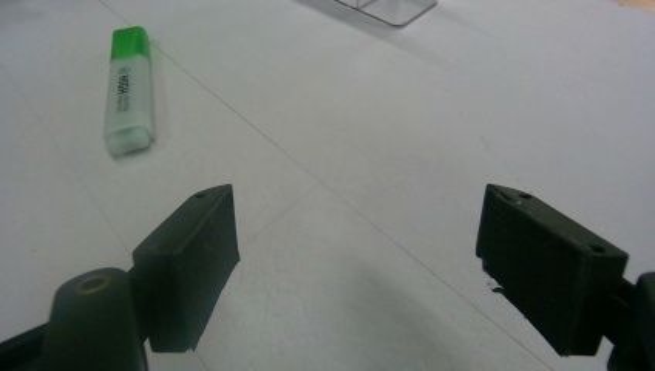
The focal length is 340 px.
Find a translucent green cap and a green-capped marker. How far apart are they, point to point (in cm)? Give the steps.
Translucent green cap: pixel (130, 44), depth ≈ 23.3 cm
Green-capped marker: pixel (128, 116), depth ≈ 18.9 cm
Gap in the image plane ≈ 6.5 cm
Depth gap = 23.3 - 18.9 = 4.4 cm
Total distance = √(gap in the image plane² + depth gap²) = √(6.5² + 4.4²) = 7.8 cm
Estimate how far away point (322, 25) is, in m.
0.27
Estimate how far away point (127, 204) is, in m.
0.17
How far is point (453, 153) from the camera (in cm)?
18.9
